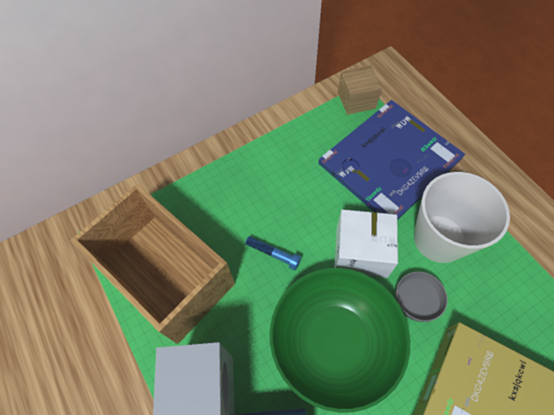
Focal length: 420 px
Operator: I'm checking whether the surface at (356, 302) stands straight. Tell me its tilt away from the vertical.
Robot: 50°.
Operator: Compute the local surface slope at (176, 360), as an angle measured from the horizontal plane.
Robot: 0°.
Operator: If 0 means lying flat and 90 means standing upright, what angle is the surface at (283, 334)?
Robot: 52°.
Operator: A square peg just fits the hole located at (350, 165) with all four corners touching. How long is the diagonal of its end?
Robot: 2 centimeters.
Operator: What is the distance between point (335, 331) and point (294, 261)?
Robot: 9 centimeters.
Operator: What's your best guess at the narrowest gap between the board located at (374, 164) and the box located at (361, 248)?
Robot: 1 centimeter.
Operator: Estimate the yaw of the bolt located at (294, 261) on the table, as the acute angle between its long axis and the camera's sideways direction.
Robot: 26°.
